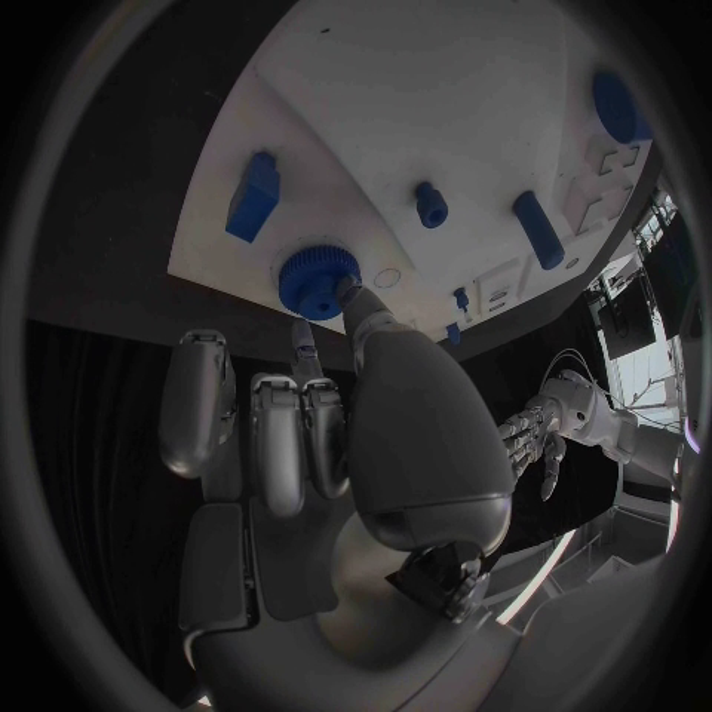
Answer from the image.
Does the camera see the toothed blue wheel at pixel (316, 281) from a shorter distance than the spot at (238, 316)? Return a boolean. True
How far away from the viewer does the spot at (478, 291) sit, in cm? 20.1 centimetres.
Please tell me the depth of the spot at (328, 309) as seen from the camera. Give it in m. 0.143 metres.
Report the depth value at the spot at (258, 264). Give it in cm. 11.8 centimetres.
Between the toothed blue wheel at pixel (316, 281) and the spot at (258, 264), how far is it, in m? 0.041 metres.
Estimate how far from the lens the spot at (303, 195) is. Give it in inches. 3.4 inches.
